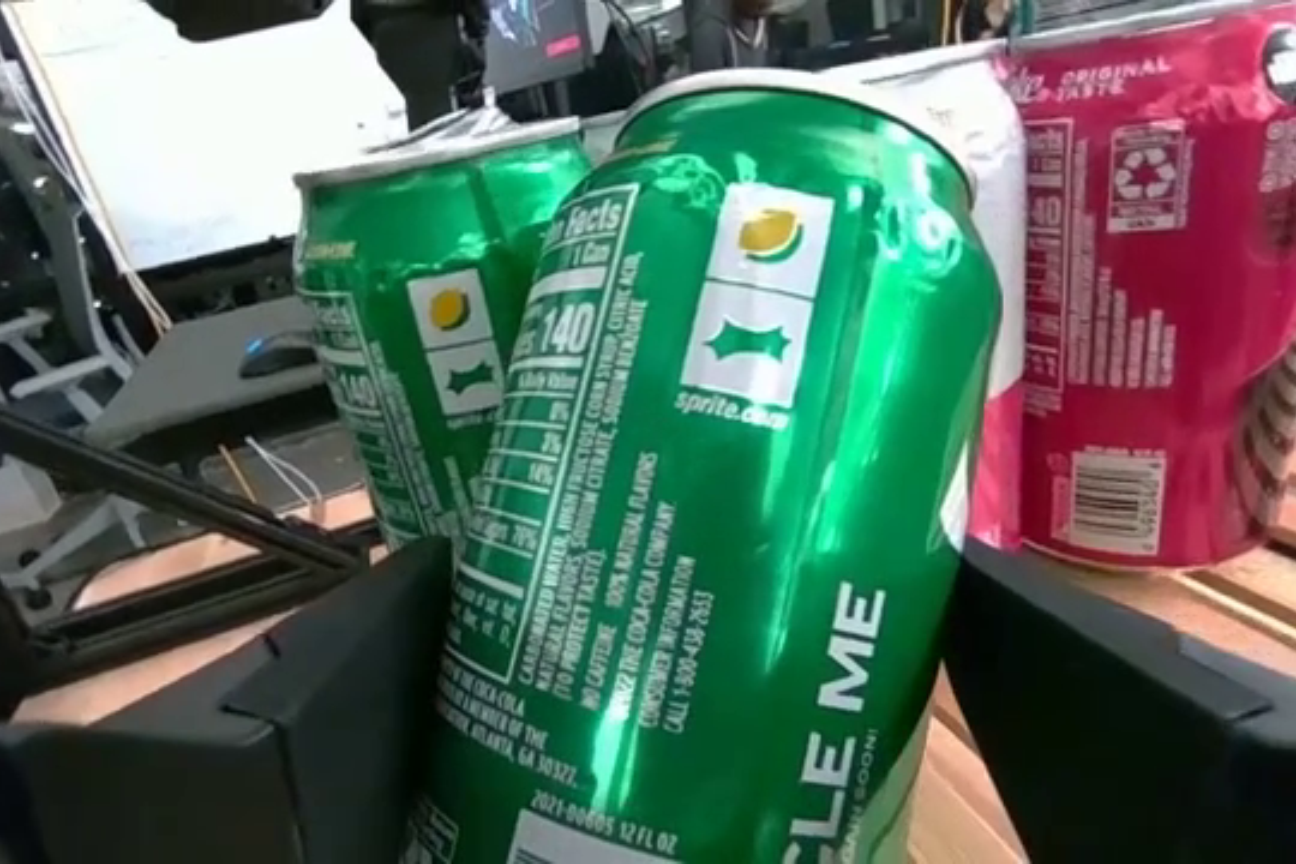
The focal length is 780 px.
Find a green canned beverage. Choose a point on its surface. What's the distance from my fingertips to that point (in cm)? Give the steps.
Where the fingertips would meet: at (710, 562), depth ≈ 10.9 cm
Green canned beverage: at (692, 483), depth ≈ 7.8 cm
Forward = object depth - fingertip depth = 7.8 - 10.9 = -3.1 cm
Right of the fingertips ≈ -0.5 cm
Down from the fingertips ≈ -1.3 cm
Straight-line distance = √(forward² + right² + down²) = √((-3.1)² + (-0.5)² + (-1.3)²) = 3.4 cm
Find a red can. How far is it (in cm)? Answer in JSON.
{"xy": [1160, 289], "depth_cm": 15.5}
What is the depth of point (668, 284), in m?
0.082
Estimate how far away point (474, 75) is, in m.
0.583
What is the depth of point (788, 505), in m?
0.077
